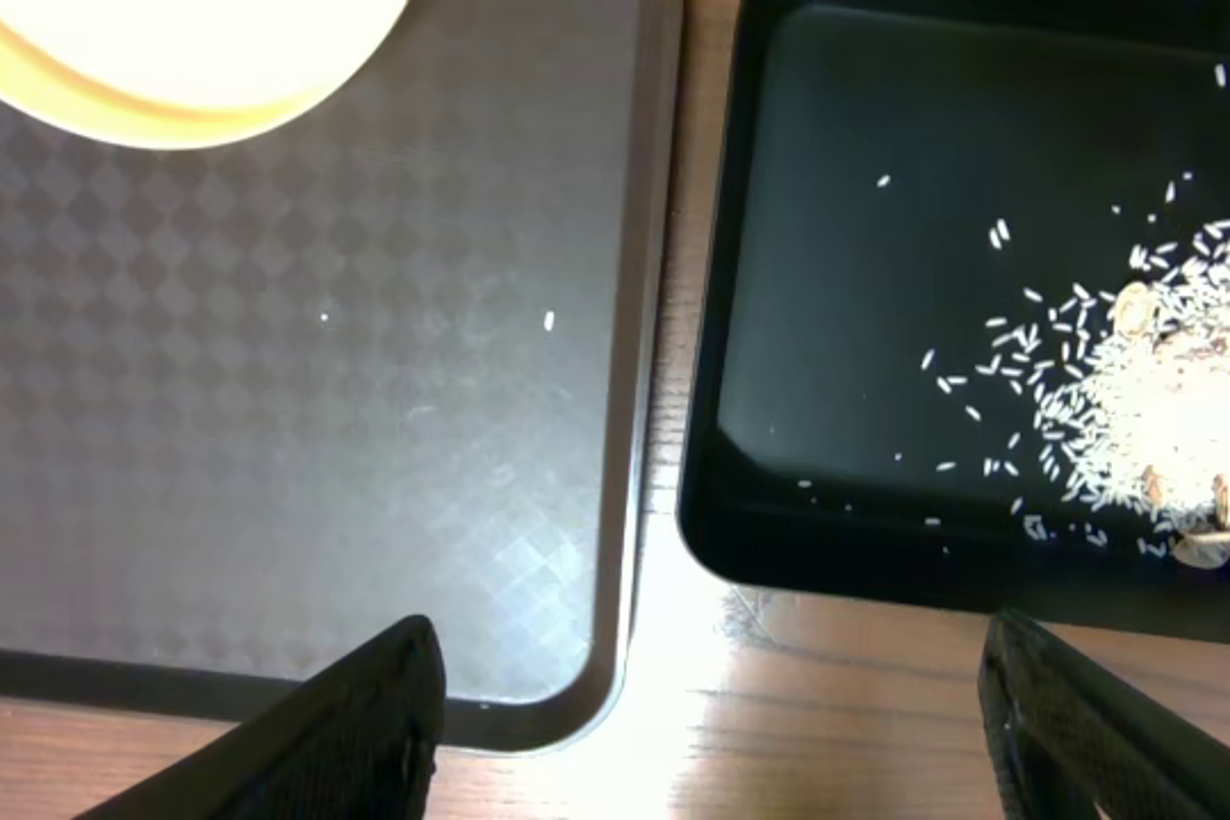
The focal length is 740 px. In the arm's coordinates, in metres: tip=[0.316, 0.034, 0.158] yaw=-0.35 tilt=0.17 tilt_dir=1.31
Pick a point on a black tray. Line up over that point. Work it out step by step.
Black tray: at (1030, 110)
Going straight down, the gripper lands at: (706, 384)
Gap right in the picture ~ 0.099 m
Gap up in the picture ~ 0.089 m
Picture right, in the arm's axes = (cos(yaw), sin(yaw)) = (cos(-0.35), sin(-0.35)) = (0.939, -0.343)
Picture up, in the arm's axes = (-sin(yaw), cos(yaw)) = (0.343, 0.939)
Move = gap right * picture right + gap up * picture up = 0.099 * (0.939, -0.343) + 0.089 * (0.343, 0.939) = (0.123, 0.050) m
Goal = tip + move = (0.316, 0.034) + (0.123, 0.050) = (0.439, 0.084) m
Distance to move = sqrt(0.123**2 + 0.050**2) = 0.133 m
Already lined up (within 0.02 m)? 0.133 >= 0.02, so no
